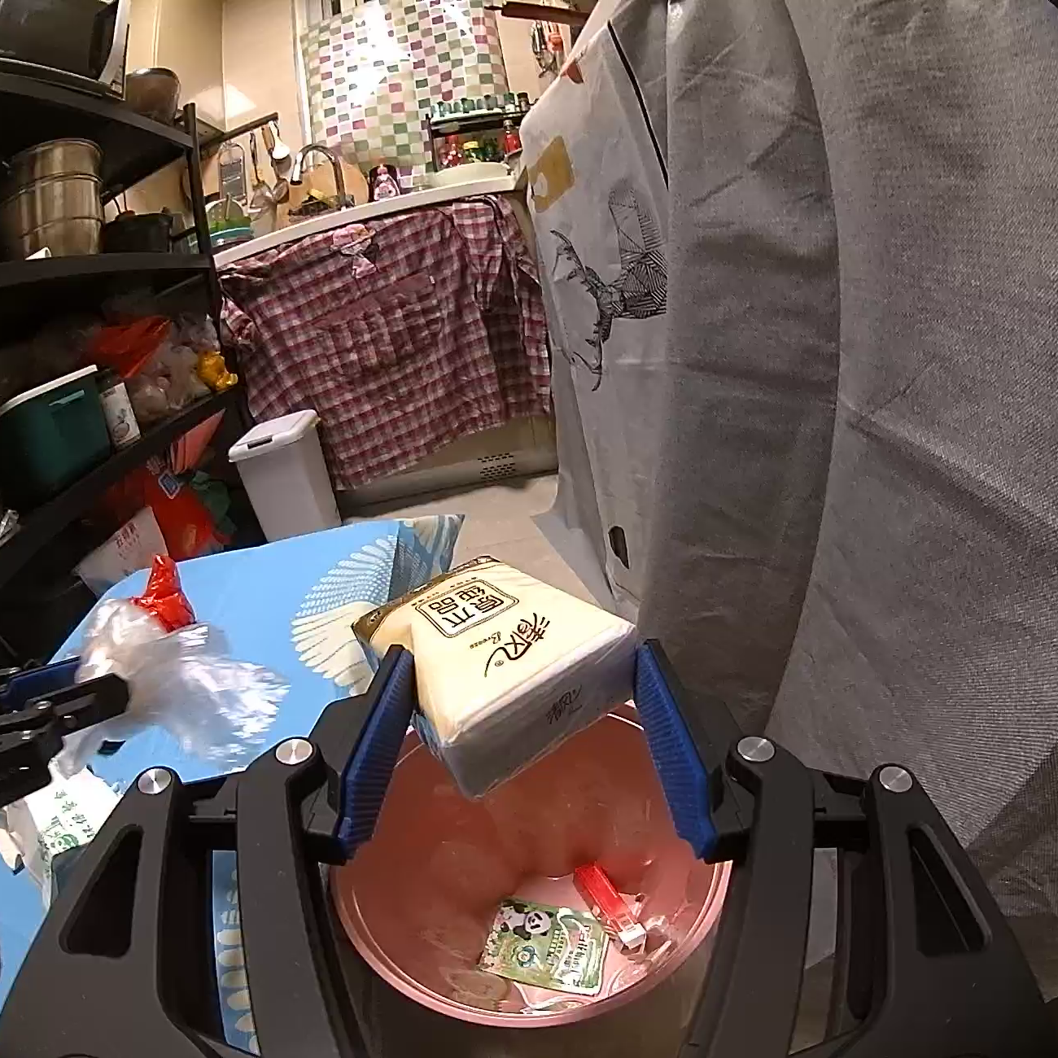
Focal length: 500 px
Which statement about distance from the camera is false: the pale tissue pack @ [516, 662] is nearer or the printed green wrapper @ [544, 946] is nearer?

the printed green wrapper is nearer

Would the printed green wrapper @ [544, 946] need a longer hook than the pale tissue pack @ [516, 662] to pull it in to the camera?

yes

